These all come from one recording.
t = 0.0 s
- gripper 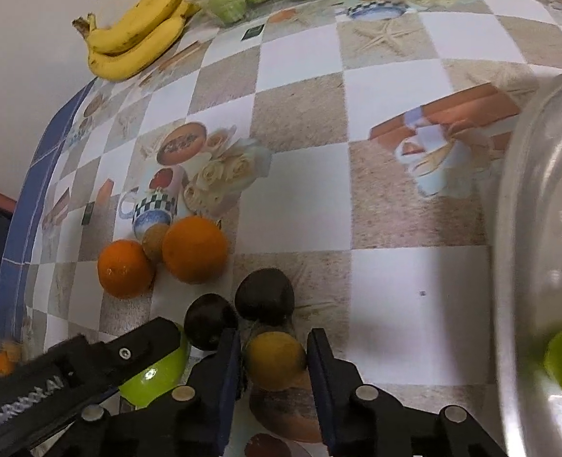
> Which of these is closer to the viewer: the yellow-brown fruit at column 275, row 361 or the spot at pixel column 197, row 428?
The spot at pixel column 197, row 428
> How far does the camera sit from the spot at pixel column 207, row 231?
~15.1 cm
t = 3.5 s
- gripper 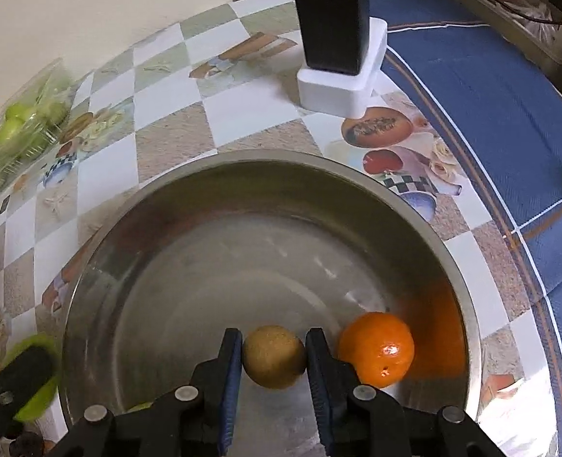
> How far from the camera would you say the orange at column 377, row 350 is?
~11.5 cm
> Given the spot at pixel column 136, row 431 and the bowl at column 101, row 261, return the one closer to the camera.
The spot at pixel column 136, row 431
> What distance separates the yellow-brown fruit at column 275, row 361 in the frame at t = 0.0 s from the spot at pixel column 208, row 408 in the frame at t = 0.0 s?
~4.4 cm
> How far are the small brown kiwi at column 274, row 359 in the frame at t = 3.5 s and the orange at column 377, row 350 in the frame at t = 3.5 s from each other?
~4.6 cm
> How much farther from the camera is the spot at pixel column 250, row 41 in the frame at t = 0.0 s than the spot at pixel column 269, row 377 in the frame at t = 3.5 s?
13.0 cm
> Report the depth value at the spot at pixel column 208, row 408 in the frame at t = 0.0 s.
~6.8 cm
